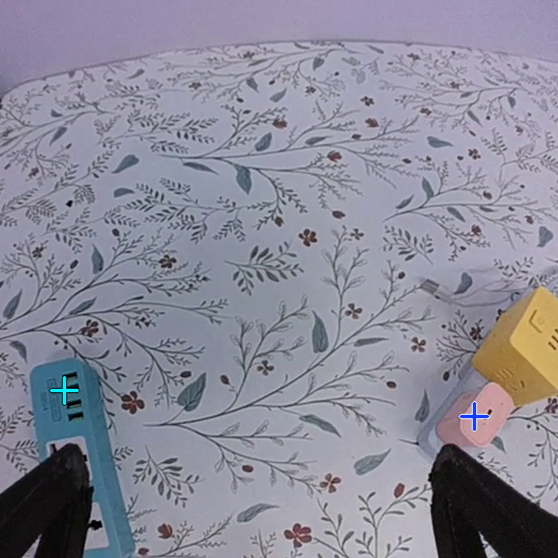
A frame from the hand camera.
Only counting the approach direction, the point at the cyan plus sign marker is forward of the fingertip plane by 147 mm.
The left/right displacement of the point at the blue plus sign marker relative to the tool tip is 137 mm right.
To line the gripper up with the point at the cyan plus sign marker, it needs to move 148 mm left.
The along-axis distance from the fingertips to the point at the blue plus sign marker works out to 101 mm.
